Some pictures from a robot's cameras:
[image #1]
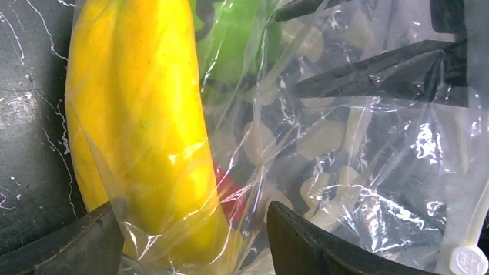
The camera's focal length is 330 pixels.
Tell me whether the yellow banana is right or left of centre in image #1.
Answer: left
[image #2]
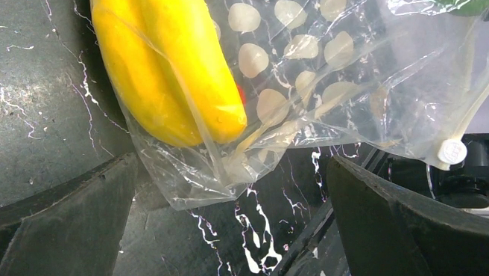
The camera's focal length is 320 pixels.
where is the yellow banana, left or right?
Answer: left
